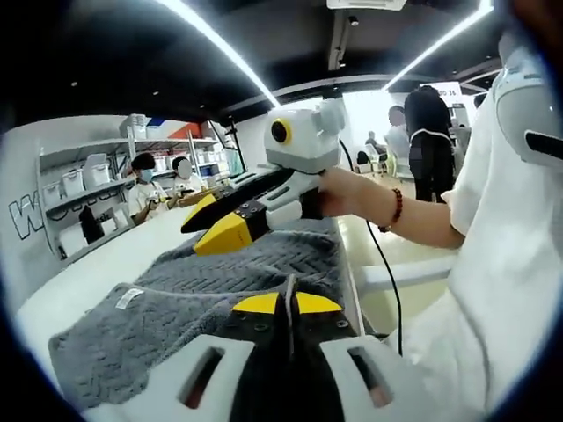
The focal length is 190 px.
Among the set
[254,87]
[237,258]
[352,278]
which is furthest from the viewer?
[254,87]

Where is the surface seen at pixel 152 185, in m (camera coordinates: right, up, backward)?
(-1.199, 0.225, -1.371)

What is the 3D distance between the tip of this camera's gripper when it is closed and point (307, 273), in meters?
0.07

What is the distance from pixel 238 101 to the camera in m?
4.20

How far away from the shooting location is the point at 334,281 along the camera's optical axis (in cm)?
16.5

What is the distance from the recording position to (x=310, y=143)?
0.539ft

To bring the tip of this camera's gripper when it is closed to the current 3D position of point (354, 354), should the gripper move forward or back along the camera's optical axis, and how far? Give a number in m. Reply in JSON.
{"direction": "back", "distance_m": 0.074}

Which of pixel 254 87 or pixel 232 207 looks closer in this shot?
pixel 232 207

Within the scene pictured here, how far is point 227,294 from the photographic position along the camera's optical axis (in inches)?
6.87

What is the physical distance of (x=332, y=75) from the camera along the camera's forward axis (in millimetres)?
3785

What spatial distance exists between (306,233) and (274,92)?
16.555ft

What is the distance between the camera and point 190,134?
3014 millimetres

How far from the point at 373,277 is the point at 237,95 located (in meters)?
4.79

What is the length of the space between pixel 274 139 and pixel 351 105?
6224 millimetres

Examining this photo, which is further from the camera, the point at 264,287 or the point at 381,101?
the point at 381,101

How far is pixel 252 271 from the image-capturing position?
216 mm

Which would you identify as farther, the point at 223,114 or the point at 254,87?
the point at 223,114

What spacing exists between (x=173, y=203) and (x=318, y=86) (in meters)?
4.91

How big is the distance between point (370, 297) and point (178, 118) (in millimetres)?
4643

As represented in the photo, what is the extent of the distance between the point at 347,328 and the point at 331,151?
16.6cm

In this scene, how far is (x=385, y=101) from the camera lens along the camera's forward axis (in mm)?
4737

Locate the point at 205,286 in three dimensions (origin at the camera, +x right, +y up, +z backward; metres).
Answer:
(-0.098, -0.093, -0.201)

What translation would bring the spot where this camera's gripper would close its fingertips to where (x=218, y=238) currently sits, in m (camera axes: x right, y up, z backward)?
(-0.050, 0.028, -0.016)

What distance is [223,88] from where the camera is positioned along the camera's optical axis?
10.578ft

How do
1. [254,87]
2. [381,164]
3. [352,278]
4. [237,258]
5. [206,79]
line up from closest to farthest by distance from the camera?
[352,278], [237,258], [206,79], [254,87], [381,164]

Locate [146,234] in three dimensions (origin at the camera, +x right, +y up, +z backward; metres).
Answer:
(-0.581, -0.099, -0.620)

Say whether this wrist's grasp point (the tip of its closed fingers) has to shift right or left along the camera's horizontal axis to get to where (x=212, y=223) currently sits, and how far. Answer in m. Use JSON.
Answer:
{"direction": "left", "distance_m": 0.072}
